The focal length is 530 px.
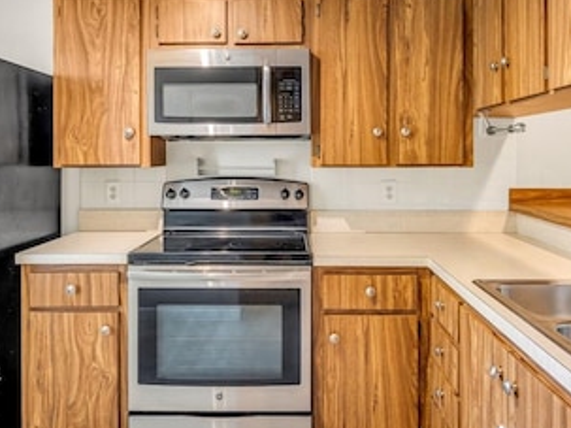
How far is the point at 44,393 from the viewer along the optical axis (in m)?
2.38

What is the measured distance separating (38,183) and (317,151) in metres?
1.36

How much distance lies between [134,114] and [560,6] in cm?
186

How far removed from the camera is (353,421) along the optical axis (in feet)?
7.61

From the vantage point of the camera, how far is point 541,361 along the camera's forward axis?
3.89ft

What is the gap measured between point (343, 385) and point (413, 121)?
48.6 inches

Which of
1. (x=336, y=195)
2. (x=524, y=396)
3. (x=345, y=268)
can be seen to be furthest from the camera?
(x=336, y=195)

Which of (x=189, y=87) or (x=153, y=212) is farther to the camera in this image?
(x=153, y=212)

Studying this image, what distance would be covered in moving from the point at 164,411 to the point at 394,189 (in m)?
1.55

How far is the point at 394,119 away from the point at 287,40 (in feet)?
2.11

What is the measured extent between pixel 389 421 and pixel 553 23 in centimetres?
166

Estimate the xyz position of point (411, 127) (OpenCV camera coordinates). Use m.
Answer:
(0.61, -0.42, 2.53)

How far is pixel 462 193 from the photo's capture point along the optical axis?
286 centimetres

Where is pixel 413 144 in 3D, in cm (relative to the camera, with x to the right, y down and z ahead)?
(62, -34, 255)

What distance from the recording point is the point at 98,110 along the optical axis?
8.39 feet

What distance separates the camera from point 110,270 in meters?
2.32

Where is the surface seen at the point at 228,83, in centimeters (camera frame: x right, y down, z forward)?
(-26, -61, 243)

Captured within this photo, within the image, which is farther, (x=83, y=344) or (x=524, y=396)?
(x=83, y=344)

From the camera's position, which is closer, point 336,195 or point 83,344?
point 83,344

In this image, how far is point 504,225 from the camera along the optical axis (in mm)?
2841

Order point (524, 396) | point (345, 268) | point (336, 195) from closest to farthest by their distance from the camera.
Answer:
point (524, 396), point (345, 268), point (336, 195)

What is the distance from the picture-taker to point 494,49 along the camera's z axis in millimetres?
2198

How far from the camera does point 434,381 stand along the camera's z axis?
218 cm
